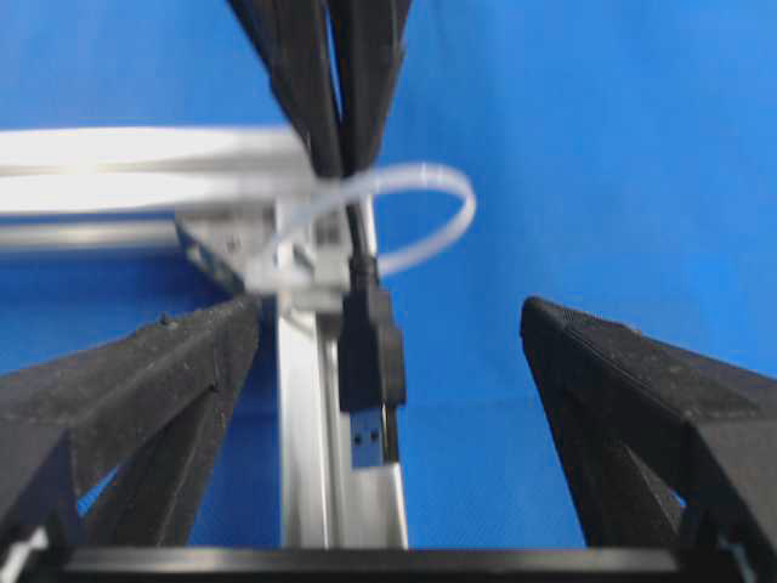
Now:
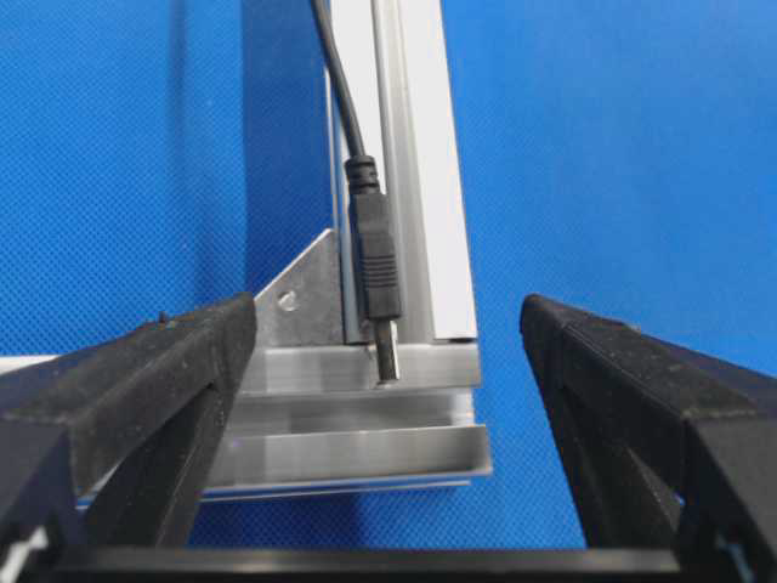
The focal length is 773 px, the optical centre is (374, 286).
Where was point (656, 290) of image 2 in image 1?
out of view
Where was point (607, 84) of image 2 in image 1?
out of view
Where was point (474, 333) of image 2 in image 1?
out of view
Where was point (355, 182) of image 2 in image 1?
moved
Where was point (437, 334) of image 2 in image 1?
out of view
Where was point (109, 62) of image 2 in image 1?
out of view
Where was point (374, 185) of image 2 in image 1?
moved
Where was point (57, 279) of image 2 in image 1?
out of view
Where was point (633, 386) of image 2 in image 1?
on the gripper
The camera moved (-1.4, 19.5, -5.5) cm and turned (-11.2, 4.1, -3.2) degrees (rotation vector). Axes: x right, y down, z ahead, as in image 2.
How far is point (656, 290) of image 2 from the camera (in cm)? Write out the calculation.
Match in image 1: out of view, so can't triangulate
Estimated depth ≈ 22.1 cm
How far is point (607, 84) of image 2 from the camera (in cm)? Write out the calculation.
Match in image 1: out of view, so can't triangulate
Estimated depth ≈ 24.4 cm
